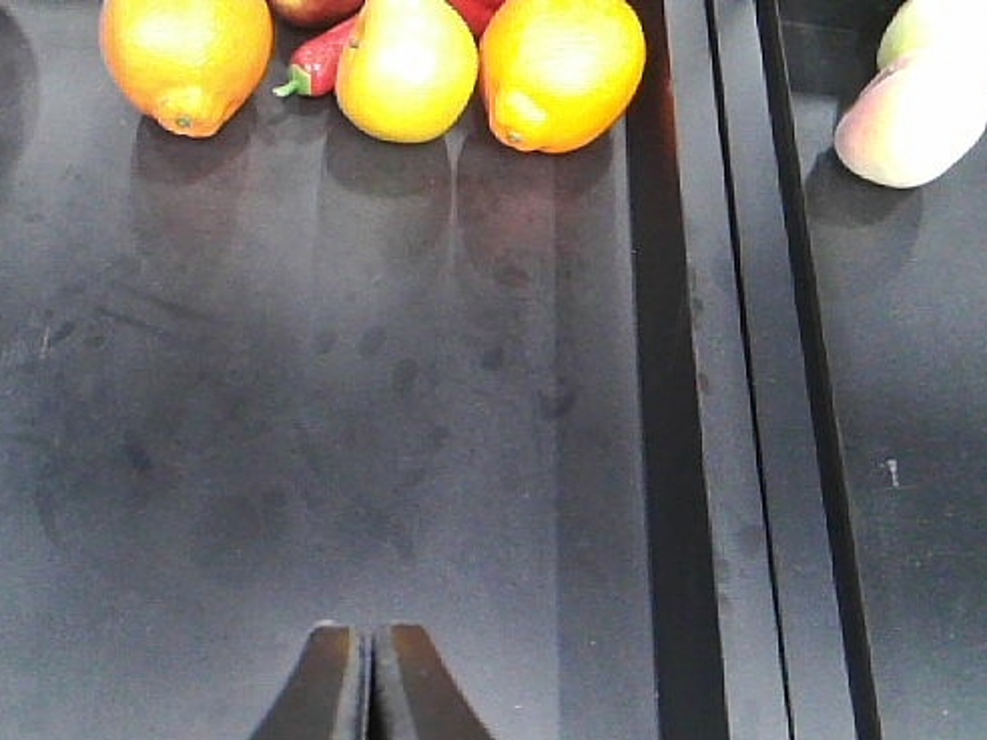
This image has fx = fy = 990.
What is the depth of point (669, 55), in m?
0.563
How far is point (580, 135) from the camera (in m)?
0.573
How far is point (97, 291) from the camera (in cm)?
52.9
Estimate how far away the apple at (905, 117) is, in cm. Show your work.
Real size ~ 6.8 cm
Edges: (867, 84), (955, 161)
Size in the image = sqrt((955 - 867)**2 + (161 - 84)**2) = 117 px
Distance = focal length * real size / size in the image = 990 * 6.8 / 117 = 57.5 cm
